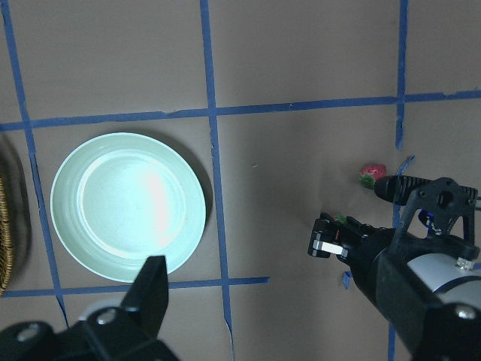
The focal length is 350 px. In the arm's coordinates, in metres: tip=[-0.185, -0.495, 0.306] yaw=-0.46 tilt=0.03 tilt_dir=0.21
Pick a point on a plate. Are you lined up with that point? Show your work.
Plate: at (128, 202)
Spot straight below the gripper: (255, 164)
Error right in the image ≈ -0.171 m
Error up in the image ≈ -0.048 m
Image right, in the arm's axes = (cos(yaw), sin(yaw)) = (cos(-0.46), sin(-0.46)) = (0.896, -0.444)
Image up, in the arm's axes = (-sin(yaw), cos(yaw)) = (0.444, 0.896)
Move = error right × image right + error up × image up = -0.171 × (0.896, -0.444) + (-0.048) × (0.444, 0.896) = (-0.175, 0.033) m
Target = tip + move = (-0.185, -0.495) + (-0.175, 0.033) = (-0.360, -0.462) m
Distance to move = √((-0.175)² + 0.033²) = 0.178 m
Lined up (within 0.02 m)? 0.178 ≥ 0.02, so no
